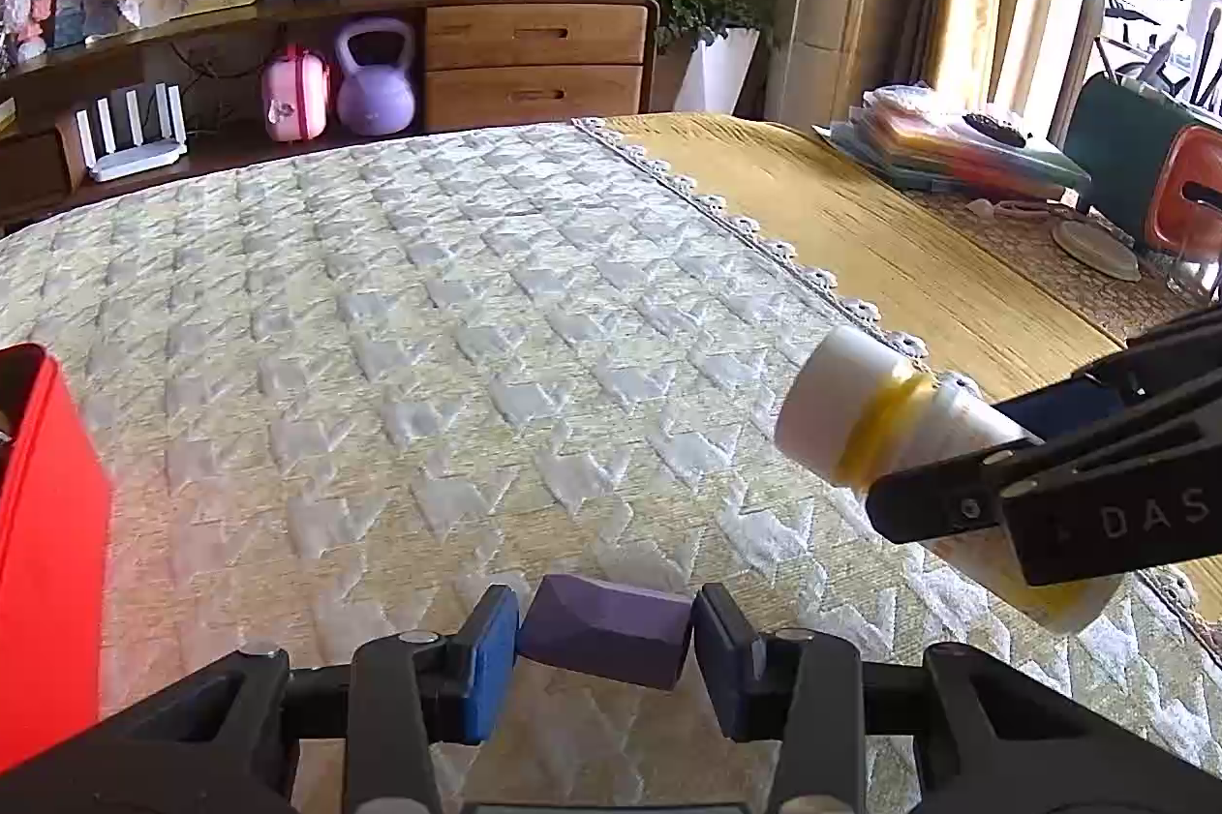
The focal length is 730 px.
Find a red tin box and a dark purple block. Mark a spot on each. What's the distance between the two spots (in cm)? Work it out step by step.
Red tin box: at (34, 624), depth ~ 13.5 cm
Dark purple block: at (626, 633), depth ~ 14.6 cm
Offset across the image ~ 14.8 cm
Depth offset = 14.6 - 13.5 = 1.1 cm
Straight-line distance = sqrt(offset across the image**2 + depth offset**2) = sqrt(14.8**2 + 1.1**2) = 14.8 cm
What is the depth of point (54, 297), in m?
0.319
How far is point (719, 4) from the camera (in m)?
1.518
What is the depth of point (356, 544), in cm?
21.9
